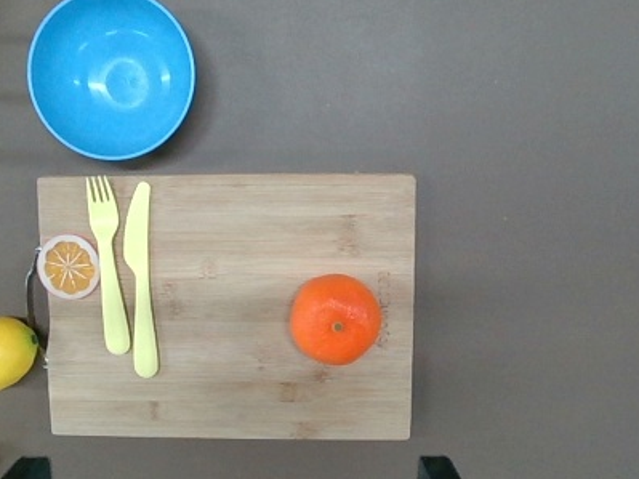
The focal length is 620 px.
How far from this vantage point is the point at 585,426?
0.58m

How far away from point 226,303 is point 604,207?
13.41 inches

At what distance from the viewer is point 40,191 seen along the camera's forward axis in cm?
52.5

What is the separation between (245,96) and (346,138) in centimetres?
9.5

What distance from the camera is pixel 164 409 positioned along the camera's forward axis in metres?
0.56

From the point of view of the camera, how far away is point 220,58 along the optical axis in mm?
529

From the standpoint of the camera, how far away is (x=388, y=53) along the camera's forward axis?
0.53 meters

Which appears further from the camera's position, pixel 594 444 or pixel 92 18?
pixel 594 444

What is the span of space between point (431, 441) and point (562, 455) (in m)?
0.12

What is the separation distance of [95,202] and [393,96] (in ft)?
0.89

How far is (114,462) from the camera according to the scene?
0.57 metres

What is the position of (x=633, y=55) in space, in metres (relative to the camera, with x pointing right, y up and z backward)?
(0.265, 0.156, -0.541)

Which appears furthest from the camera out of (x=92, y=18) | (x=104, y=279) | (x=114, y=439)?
(x=114, y=439)

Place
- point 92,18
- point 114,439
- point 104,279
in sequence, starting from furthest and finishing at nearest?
point 114,439
point 104,279
point 92,18

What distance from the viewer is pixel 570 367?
573mm

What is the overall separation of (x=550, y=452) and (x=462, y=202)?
0.803ft

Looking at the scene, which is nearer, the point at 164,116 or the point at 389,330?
the point at 164,116

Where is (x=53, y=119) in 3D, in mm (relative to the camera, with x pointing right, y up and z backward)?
(-214, 97, -483)

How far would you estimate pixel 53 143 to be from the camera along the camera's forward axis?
1.745 ft

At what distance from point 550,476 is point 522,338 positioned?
134mm

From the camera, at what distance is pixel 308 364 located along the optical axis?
21.84 inches

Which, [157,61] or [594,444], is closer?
[157,61]

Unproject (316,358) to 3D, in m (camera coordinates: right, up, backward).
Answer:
(-0.003, -0.096, -0.505)
